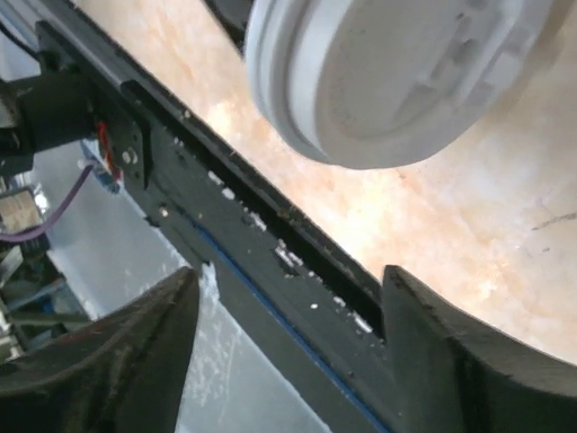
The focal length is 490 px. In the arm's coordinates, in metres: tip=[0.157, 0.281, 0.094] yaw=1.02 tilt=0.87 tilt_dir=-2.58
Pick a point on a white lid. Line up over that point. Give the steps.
White lid: pixel (397, 20)
Spot straight below the gripper: (443, 190)
Gap right in the image ≈ 0.018 m (measured parallel to the ground, though from here the point appears left of the landing spot)
Gap up in the image ≈ 0.074 m
Image right, in the arm's axes = (cos(yaw), sin(yaw)) = (cos(1.02), sin(1.02)) = (0.523, 0.852)
Image up, in the arm's axes = (-sin(yaw), cos(yaw)) = (-0.852, 0.523)
Move = gap right × image right + gap up × image up = 0.018 × (0.523, 0.852) + 0.074 × (-0.852, 0.523) = (-0.054, 0.054) m
Target = tip + move = (0.157, 0.281) + (-0.054, 0.054) = (0.103, 0.335) m
Distance to move = √((-0.054)² + 0.054²) = 0.076 m
Already lined up (within 0.02 m)? 0.076 ≥ 0.02, so no
